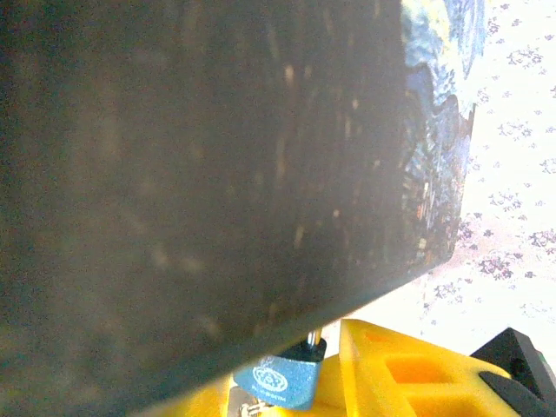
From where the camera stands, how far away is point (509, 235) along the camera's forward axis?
0.560m

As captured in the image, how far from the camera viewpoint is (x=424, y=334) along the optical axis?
628 millimetres

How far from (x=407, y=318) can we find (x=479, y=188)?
0.276 metres

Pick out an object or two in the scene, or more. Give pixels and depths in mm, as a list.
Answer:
- small blue padlock (280, 379): 89 mm

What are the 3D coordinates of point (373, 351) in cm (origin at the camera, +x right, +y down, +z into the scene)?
(1.9, 2.9, 7.0)

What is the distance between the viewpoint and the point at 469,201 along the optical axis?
1.939 ft

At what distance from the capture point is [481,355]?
136 mm

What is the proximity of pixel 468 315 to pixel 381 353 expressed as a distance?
624mm

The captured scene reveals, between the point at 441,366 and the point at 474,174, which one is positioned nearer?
the point at 441,366

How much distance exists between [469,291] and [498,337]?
52.2 cm

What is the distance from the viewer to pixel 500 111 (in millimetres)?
567

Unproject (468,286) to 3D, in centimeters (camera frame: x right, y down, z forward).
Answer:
(32.6, 13.5, 59.1)

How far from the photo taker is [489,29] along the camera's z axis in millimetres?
576

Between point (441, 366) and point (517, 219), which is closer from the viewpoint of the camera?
point (441, 366)

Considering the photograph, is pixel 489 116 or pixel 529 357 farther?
pixel 489 116

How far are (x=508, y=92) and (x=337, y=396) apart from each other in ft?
2.088

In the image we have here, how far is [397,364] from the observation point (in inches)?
2.72

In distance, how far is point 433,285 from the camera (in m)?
0.622
